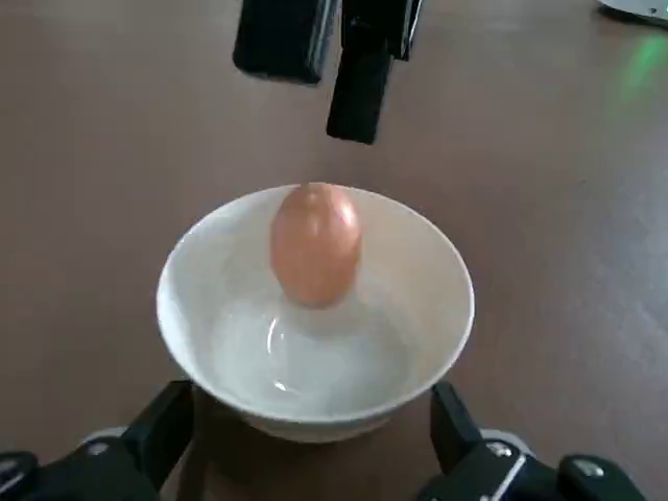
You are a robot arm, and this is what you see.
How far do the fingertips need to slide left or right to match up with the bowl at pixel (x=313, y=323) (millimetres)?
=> Left: 3 millimetres
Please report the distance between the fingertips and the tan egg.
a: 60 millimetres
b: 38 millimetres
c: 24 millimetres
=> a: 60 millimetres
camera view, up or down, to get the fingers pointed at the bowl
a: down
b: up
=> b: up
